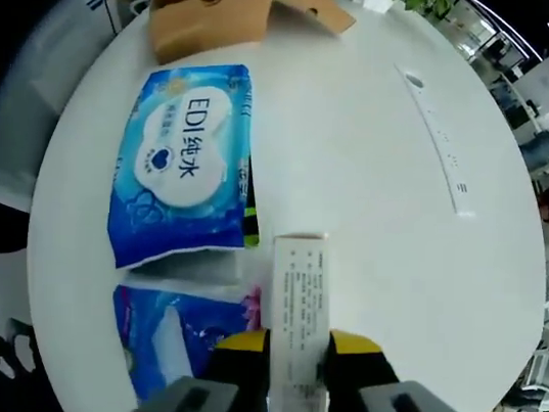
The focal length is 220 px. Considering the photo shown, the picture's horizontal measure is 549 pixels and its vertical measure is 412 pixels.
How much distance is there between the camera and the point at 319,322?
0.082m

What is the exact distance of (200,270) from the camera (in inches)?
6.05

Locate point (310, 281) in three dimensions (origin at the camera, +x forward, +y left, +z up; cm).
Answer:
(8.9, -1.5, -3.3)

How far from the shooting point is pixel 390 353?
0.144 meters

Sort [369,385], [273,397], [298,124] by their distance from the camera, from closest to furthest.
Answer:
[369,385]
[273,397]
[298,124]

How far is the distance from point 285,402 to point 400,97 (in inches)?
14.24

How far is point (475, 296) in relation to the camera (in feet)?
0.559

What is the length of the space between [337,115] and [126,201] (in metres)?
0.218

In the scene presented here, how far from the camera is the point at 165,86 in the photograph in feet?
0.525

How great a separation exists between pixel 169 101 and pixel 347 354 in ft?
0.700

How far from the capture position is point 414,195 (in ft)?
0.652

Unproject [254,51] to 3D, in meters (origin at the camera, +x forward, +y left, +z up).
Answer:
(0.242, 0.035, 0.215)

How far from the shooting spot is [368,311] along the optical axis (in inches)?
6.15

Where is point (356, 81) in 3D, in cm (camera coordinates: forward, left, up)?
(24.6, -10.5, 17.6)

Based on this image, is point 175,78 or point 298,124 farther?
point 298,124

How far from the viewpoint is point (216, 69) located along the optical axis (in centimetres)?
17.0

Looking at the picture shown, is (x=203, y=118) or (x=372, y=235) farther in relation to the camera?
(x=372, y=235)

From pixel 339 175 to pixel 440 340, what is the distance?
218 millimetres

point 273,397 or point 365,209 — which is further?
point 365,209

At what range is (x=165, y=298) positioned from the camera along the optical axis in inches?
3.84

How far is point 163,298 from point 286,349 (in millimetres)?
70

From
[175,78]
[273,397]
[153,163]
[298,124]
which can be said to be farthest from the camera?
[298,124]

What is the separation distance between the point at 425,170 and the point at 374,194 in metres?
0.096
